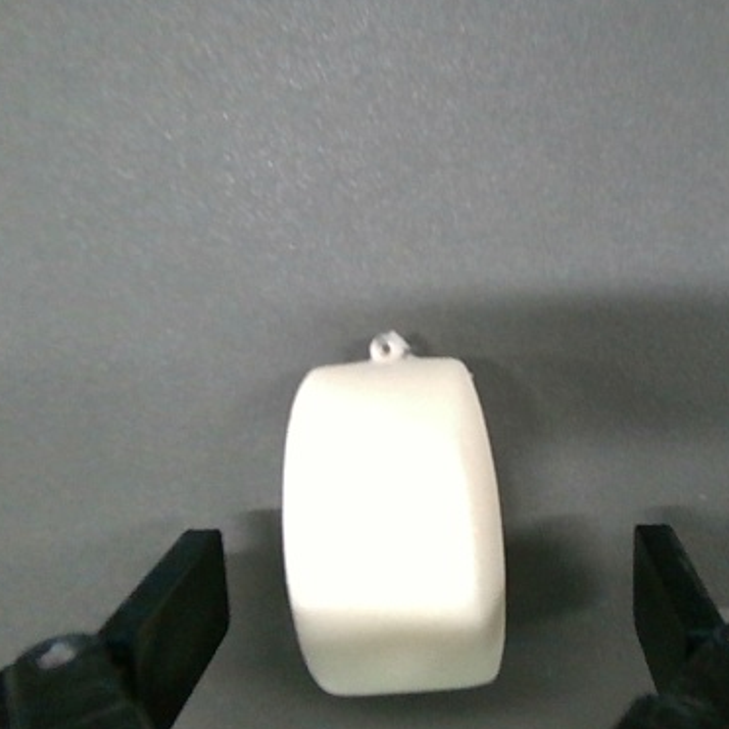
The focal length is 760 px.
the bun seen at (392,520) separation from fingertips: 0.047 m.
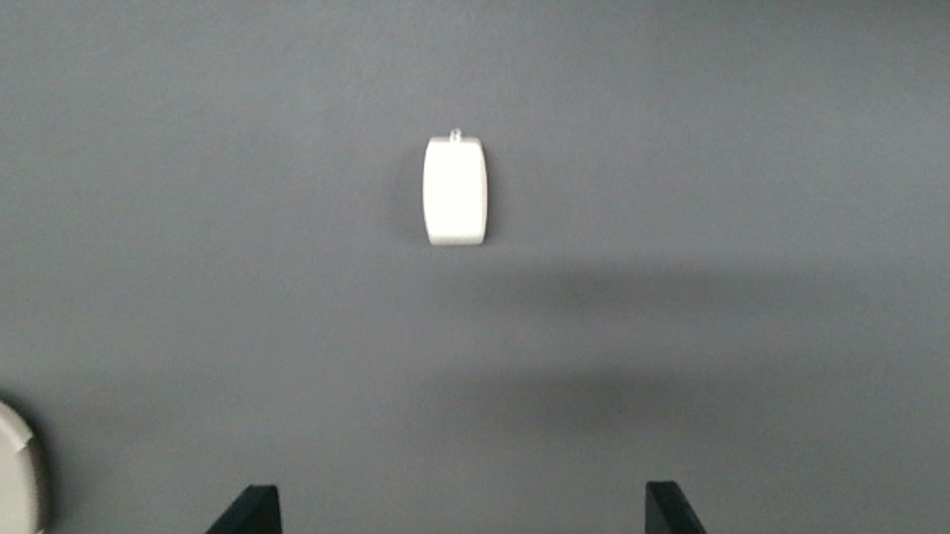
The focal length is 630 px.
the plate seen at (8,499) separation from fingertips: 0.395 m.
